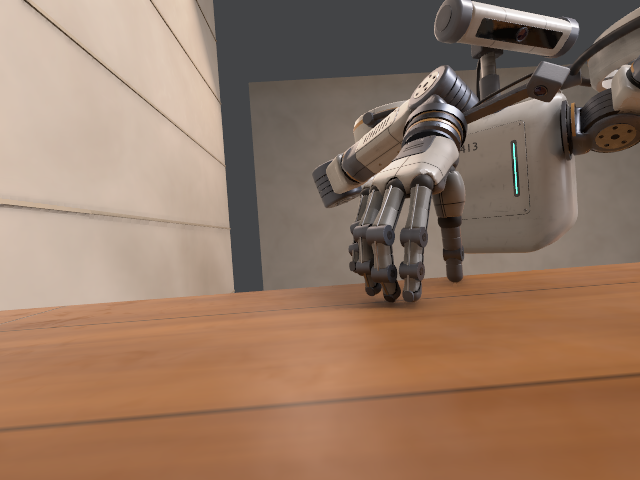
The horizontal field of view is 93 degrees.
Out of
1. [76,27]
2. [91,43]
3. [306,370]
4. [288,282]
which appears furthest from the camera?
[288,282]

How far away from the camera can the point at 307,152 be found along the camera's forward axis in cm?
366.3

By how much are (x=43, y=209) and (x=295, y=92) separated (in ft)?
11.710

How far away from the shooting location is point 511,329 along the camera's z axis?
0.519ft

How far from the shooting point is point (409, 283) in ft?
0.730

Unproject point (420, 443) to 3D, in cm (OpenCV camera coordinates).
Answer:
(2.6, 5.2, 7.8)

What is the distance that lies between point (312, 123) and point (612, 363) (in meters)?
3.840

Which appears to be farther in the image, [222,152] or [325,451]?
[222,152]

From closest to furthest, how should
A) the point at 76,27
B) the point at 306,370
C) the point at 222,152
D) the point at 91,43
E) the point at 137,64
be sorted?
the point at 306,370, the point at 76,27, the point at 91,43, the point at 137,64, the point at 222,152

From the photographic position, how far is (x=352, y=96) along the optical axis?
12.057ft

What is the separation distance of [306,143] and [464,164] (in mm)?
3221

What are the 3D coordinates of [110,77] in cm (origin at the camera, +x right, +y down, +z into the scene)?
(-51.8, -40.2, 75.0)

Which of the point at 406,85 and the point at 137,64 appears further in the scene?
the point at 406,85

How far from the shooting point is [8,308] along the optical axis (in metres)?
0.461

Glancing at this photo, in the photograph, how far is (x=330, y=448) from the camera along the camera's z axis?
3.10 inches

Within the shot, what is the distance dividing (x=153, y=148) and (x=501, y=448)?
1.082 meters

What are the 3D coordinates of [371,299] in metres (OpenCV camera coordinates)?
(0.043, 0.050, 0.255)

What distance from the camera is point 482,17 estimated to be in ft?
1.770

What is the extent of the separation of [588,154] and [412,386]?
504.6 centimetres

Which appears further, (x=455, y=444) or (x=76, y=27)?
(x=76, y=27)

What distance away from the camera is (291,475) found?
2.79 inches

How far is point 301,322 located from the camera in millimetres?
200

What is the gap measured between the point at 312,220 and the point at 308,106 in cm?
137.5
